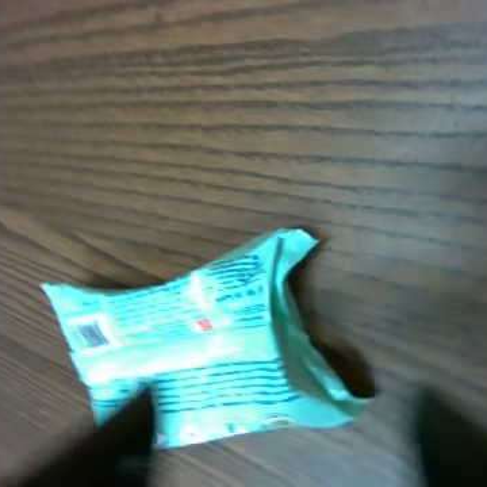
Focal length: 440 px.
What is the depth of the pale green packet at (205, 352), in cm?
16.3
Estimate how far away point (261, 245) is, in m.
0.153
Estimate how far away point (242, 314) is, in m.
0.149
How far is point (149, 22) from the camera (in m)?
0.186
